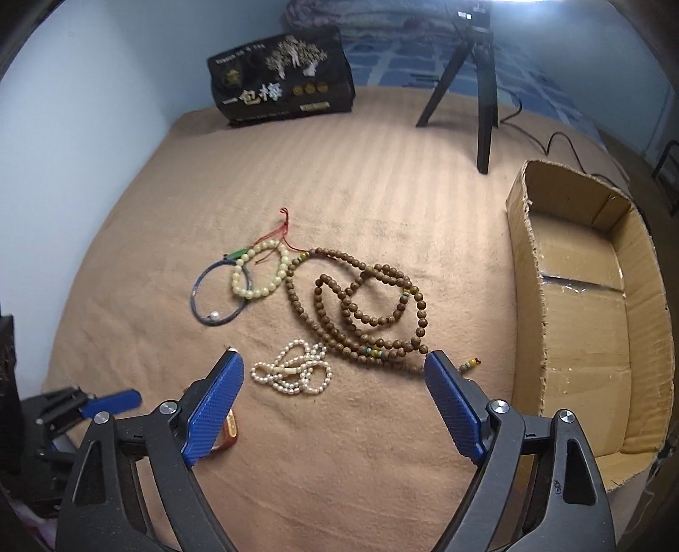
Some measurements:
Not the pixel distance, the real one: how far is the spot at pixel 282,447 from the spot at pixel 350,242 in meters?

0.184 metres

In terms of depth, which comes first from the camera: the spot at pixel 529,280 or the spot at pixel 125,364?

the spot at pixel 529,280

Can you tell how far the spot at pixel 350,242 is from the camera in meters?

0.237 metres

